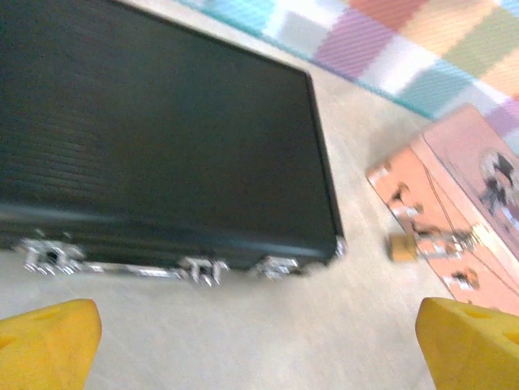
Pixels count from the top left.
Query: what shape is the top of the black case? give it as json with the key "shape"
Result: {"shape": "rectangle"}
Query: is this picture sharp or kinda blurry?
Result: it's kinda blurry, with soft edges and little fine detail.
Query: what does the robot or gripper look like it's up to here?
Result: the gripper is open and empty above a couple of closed containers, but it's not clear what it's about to do.
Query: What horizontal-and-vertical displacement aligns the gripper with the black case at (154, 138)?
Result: 6.6 centimeters to the left and 1.5 centimeters up
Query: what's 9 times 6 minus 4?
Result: it's 50, since 9 times 6 is 54 and taking away 4 leaves 50.
